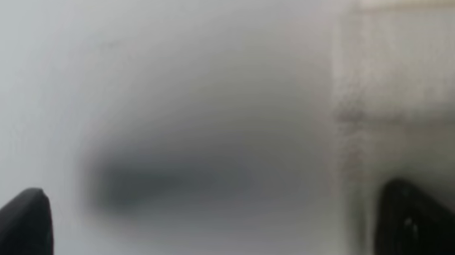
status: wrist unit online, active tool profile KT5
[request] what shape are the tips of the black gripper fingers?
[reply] rounded
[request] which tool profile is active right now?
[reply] the active tool profile is KT5.
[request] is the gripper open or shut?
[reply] it's open, with its two fingers wide apart.
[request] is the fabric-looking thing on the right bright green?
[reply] no, it's a pale cream or greyish colour.
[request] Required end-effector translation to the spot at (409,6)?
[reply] 4.3 centimeters right, 4.9 centimeters up and 0.4 centimeters forward
